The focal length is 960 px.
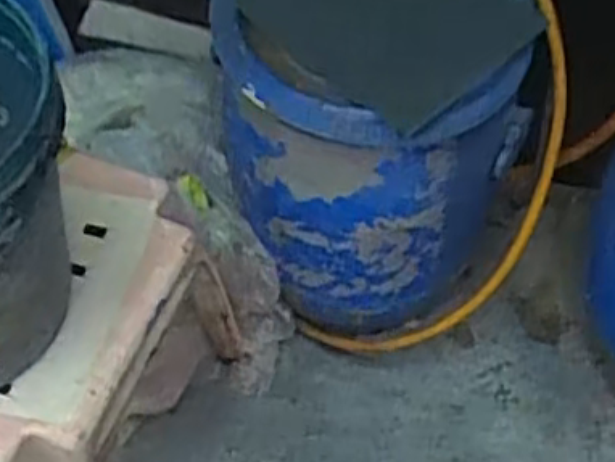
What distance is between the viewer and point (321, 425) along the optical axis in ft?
4.766

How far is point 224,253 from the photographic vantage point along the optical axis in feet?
4.396

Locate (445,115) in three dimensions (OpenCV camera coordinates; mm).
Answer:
(149, -126, 1032)

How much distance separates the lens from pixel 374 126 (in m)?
1.044

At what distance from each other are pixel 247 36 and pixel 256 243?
341mm

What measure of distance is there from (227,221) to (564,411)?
1.910ft

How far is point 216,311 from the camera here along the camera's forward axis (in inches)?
52.48

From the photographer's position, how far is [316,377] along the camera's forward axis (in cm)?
149.3

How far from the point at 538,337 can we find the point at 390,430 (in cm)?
29.3

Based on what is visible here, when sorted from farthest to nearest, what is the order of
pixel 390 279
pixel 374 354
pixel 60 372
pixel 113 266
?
pixel 374 354
pixel 390 279
pixel 113 266
pixel 60 372

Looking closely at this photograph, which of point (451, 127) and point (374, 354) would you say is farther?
point (374, 354)

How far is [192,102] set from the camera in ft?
5.017

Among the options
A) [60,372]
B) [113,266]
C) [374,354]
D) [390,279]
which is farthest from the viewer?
[374,354]

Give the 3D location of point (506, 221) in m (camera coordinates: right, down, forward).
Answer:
(0.339, -0.017, 1.615)

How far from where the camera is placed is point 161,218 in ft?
3.776

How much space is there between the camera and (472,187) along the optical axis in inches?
47.69

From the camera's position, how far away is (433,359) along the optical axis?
1.478 meters

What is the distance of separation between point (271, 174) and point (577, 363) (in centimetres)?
62.9

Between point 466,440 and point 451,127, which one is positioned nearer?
point 451,127

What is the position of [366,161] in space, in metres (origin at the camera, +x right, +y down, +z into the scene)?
(0.067, -0.079, 1.085)

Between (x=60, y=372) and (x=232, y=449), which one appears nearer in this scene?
(x=60, y=372)

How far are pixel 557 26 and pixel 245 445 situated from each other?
2.455 feet

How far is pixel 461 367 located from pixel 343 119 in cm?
56.5
